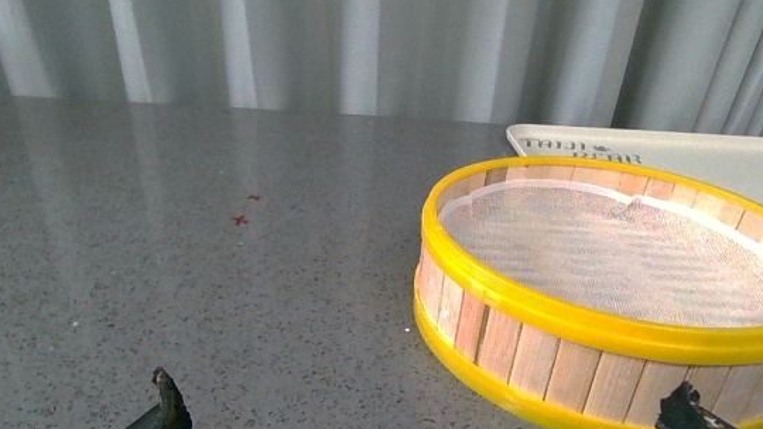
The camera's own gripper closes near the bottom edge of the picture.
Estimate how far from the lens the yellow-rimmed steamer basket located at (x=625, y=253) is. I need it in millimetres. Reply in plain English.

Seen from the camera, the yellow-rimmed steamer basket located at (x=625, y=253) lies at a depth of 367 millimetres.

quick check: the yellow-rimmed steamer basket located at (x=625, y=253) left or right of the tool tip
Reply in plain English.

To grasp the yellow-rimmed steamer basket located at (x=625, y=253), the jaws have to slide right.

